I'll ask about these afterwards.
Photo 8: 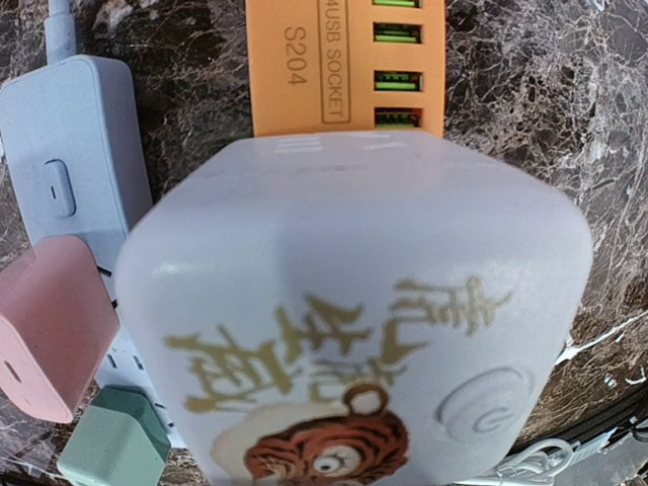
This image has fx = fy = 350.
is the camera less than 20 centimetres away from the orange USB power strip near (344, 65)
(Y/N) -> Y
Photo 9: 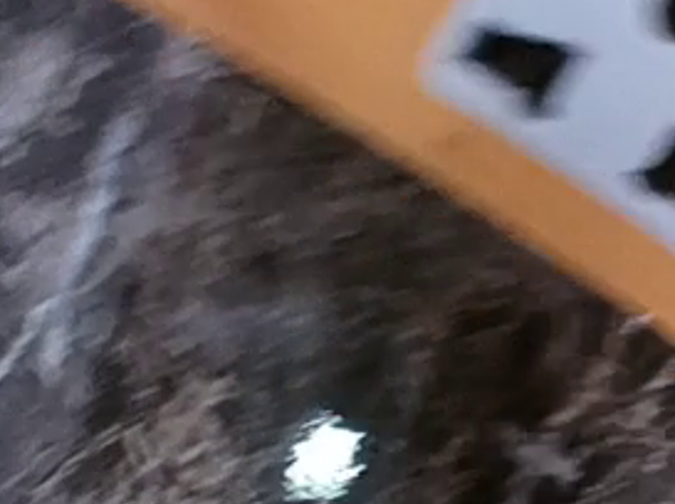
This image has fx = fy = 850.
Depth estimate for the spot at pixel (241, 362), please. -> The depth of the spot at pixel (241, 362) is 12.4 centimetres.
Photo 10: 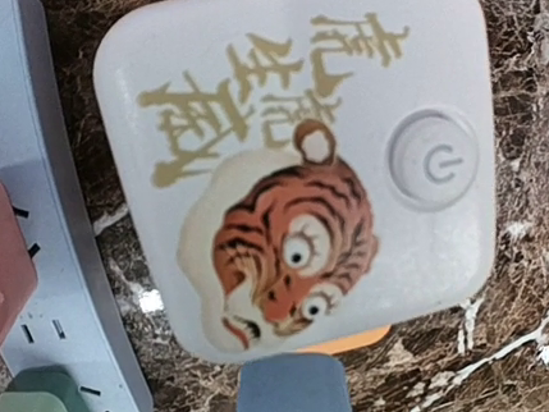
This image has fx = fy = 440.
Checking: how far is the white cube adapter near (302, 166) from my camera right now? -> The distance between the lens and the white cube adapter near (302, 166) is 5.8 centimetres.
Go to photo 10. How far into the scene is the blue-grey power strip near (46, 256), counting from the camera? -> The range from the camera to the blue-grey power strip near (46, 256) is 12.2 centimetres.
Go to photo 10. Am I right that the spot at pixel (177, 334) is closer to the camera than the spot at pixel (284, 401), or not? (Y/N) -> Y
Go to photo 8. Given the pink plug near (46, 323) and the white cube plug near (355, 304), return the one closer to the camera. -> Of the pink plug near (46, 323) and the white cube plug near (355, 304), nearest the camera position is the white cube plug.
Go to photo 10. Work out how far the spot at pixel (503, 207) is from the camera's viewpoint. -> The estimated depth of the spot at pixel (503, 207) from the camera is 17.2 centimetres.
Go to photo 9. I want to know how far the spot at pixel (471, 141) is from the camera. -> Seen from the camera, the spot at pixel (471, 141) lies at a depth of 7.6 centimetres.
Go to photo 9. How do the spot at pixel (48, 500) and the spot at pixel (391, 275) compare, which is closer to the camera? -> Comparing how far the spot at pixel (48, 500) and the spot at pixel (391, 275) are from the camera, the nearer is the spot at pixel (391, 275).
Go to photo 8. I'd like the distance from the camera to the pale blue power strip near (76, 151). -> Judging by eye, the pale blue power strip near (76, 151) is 8.1 centimetres from the camera.
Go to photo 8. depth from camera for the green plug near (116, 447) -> The green plug near (116, 447) sits 9.8 centimetres from the camera.
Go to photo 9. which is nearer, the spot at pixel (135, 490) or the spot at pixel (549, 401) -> Between the spot at pixel (135, 490) and the spot at pixel (549, 401), the lens is nearest to the spot at pixel (549, 401).
